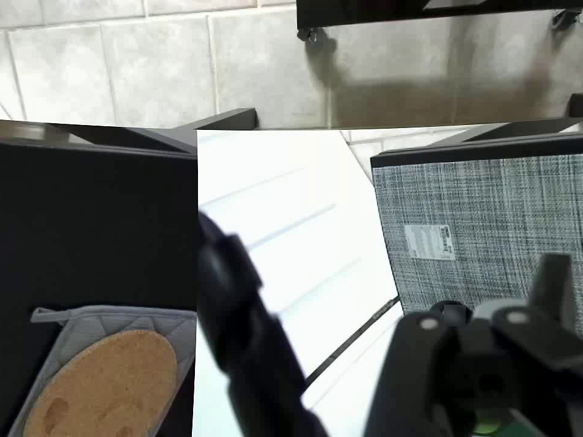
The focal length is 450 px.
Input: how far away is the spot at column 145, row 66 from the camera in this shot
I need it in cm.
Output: 106.7 centimetres.
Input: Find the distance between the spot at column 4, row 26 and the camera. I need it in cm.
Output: I'd estimate 110.6 centimetres.
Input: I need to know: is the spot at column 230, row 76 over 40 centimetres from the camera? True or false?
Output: True
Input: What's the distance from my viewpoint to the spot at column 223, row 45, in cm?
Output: I'd say 100.9 centimetres.
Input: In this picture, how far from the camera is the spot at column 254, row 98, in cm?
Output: Roughly 103.1 centimetres.
